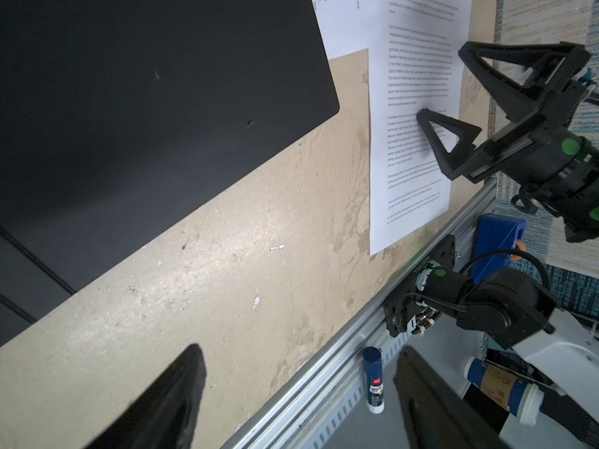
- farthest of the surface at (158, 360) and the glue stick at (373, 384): The glue stick at (373, 384).
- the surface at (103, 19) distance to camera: 13.0 centimeters.
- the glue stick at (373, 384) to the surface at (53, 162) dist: 39.1 centimeters.
